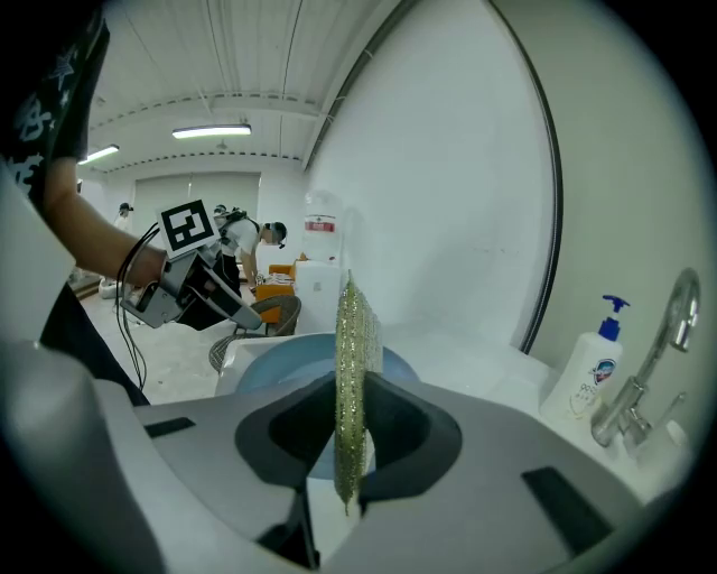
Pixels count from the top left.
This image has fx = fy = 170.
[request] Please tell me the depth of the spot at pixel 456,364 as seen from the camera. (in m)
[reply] 0.313
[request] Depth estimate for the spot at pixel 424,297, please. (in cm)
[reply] 52.2
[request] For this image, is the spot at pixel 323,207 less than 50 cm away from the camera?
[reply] no
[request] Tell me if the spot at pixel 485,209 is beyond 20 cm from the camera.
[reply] yes
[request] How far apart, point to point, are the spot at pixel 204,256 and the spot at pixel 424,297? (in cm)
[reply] 54.5
